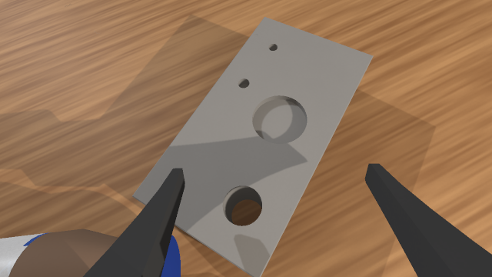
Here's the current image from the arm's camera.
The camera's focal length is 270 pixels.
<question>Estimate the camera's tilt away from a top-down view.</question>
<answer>~25°.</answer>
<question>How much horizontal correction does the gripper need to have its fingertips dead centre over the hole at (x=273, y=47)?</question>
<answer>~3.2 inches.</answer>
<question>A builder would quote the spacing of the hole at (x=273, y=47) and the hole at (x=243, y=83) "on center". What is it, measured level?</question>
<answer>~1.2 inches.</answer>
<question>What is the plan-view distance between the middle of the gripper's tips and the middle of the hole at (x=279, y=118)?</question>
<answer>~1.3 inches.</answer>
